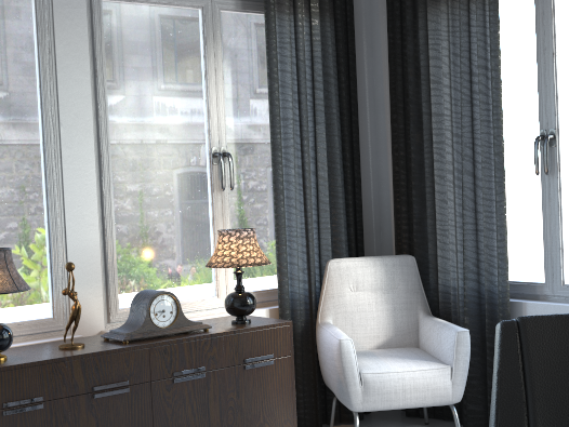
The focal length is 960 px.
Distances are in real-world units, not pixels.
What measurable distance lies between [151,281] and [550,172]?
1.82 metres

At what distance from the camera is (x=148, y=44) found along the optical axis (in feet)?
13.8

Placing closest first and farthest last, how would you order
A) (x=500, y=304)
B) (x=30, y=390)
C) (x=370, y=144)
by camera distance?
(x=30, y=390) → (x=500, y=304) → (x=370, y=144)

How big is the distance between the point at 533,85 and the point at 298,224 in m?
1.24

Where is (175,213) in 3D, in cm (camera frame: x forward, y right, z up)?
(428, -49, 0)

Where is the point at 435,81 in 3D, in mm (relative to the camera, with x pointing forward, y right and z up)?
(4574, 715, 626)

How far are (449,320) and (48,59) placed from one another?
7.26 feet

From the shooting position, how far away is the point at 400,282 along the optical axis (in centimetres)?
456

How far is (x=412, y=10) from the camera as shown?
4659 mm

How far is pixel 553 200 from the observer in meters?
4.24

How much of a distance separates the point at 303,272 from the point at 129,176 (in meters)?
0.98

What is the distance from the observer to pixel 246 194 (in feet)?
14.9

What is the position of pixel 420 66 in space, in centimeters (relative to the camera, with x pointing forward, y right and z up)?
(468, 66, 71)

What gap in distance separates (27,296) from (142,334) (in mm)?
538

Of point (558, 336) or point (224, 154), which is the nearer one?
point (558, 336)

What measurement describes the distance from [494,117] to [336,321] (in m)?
1.19

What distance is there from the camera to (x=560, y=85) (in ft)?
13.8

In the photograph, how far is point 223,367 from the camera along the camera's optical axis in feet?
12.5

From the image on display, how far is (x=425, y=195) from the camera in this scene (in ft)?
15.4

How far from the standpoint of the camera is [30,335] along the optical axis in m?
3.83

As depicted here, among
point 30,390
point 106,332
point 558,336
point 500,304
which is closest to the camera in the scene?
point 558,336

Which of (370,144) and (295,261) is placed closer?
(295,261)

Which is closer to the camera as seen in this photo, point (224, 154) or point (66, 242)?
point (66, 242)
